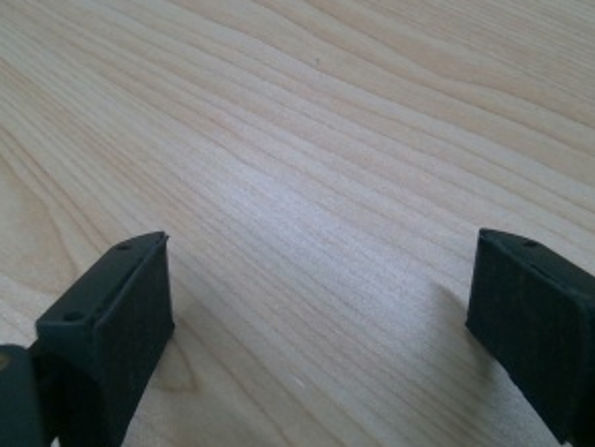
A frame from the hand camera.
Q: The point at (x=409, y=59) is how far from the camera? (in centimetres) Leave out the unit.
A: 15.4
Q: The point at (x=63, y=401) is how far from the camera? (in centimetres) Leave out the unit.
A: 6.2
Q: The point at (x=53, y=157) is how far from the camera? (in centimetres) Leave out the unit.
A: 13.0
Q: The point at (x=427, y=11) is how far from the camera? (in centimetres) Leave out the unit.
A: 16.7
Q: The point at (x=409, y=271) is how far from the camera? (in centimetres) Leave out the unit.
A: 11.5
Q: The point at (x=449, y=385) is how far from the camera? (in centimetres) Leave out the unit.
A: 10.2
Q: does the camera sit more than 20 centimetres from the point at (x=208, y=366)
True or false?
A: False
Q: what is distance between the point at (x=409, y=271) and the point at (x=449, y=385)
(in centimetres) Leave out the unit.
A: 2.9
